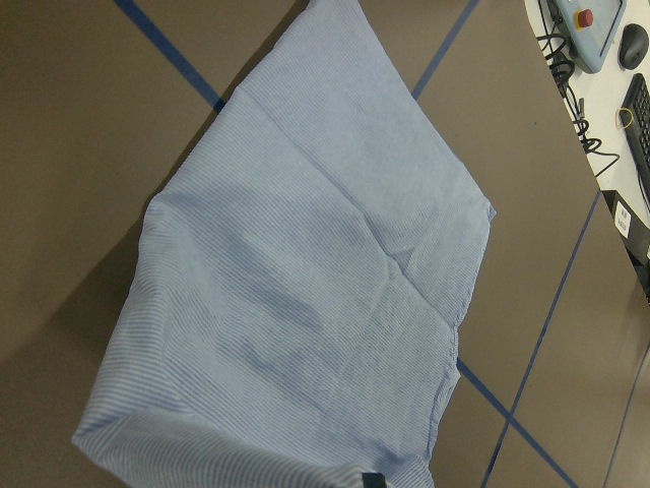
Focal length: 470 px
What's the z-distance of point x=275, y=98 from the camera, in centimetres?
=> approx. 35.3 centimetres
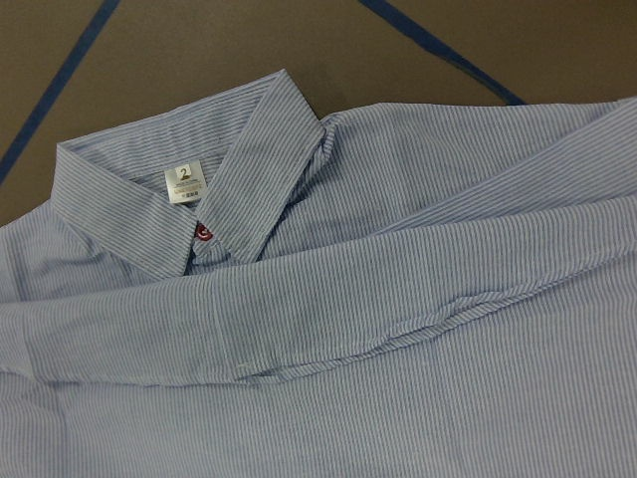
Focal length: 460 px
What's the z-distance of point x=27, y=336 from the camera, in centimetres?
=> approx. 30.4 centimetres
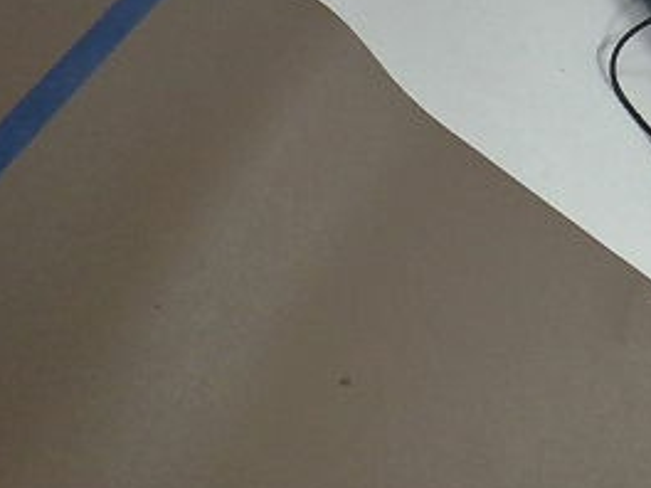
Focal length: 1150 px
What's the z-distance of point x=376, y=30 from the camera, in centimetres?
=> approx. 58.1 centimetres
